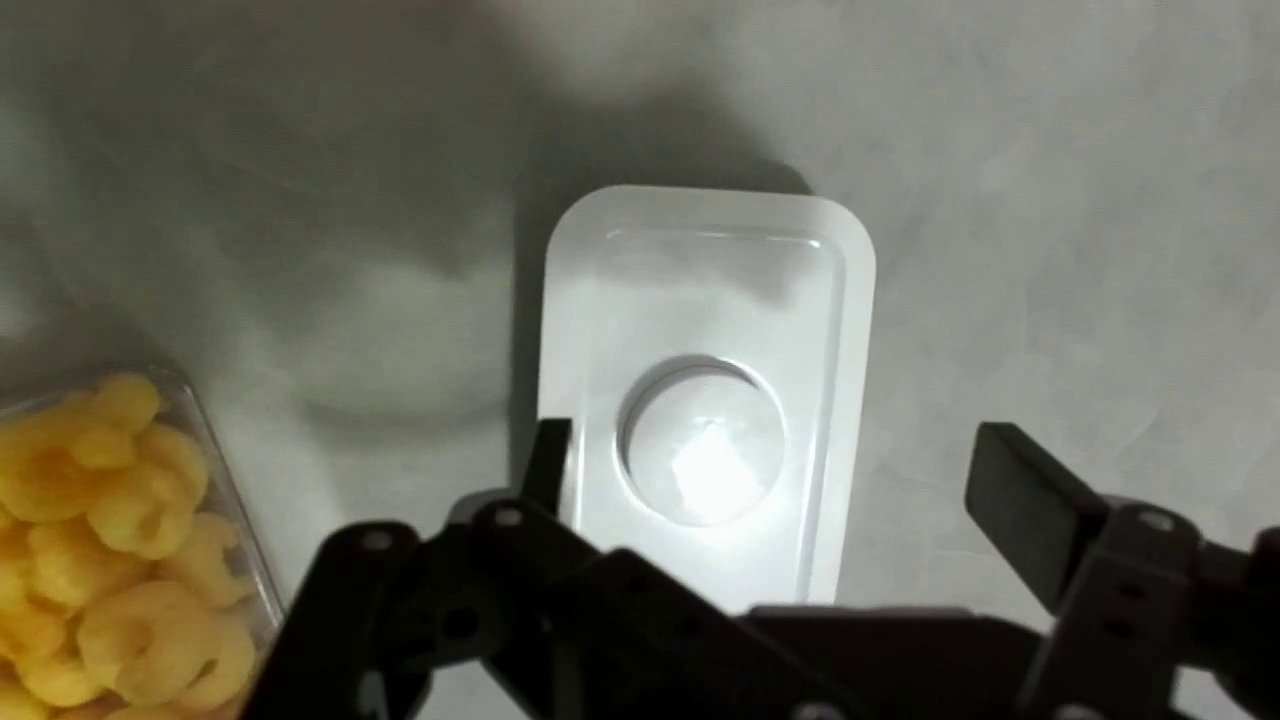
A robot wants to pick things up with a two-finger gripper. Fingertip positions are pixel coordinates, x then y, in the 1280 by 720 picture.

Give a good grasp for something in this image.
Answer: [[604, 496], [800, 383]]

